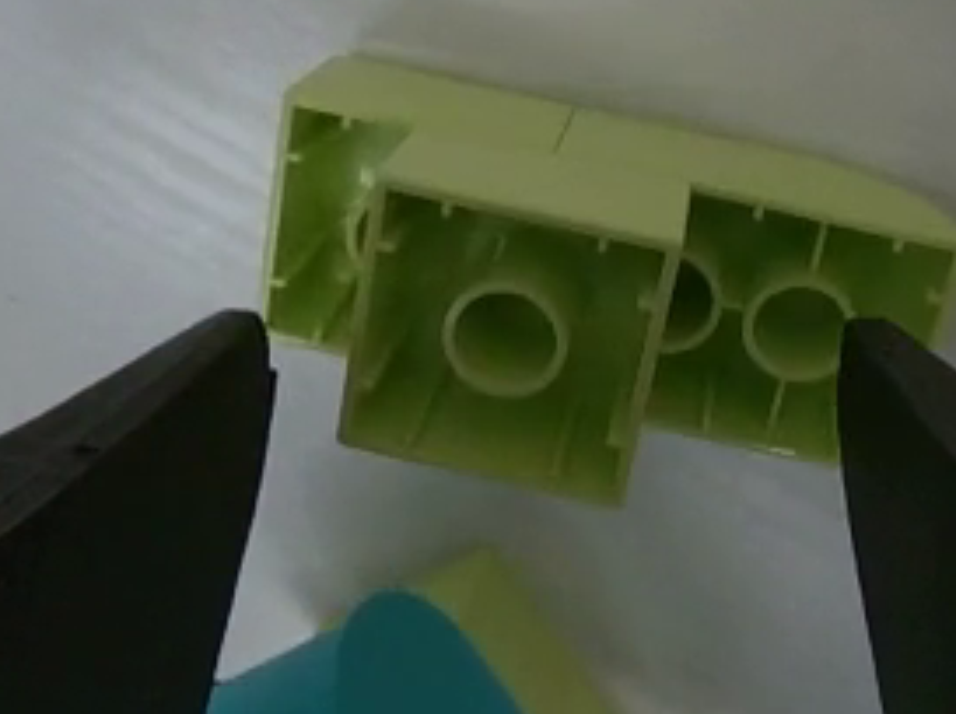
Any idea how wide the lime green brick at (x=520, y=267) is? Roughly is fine. Tell me briefly.
Close to 3cm.
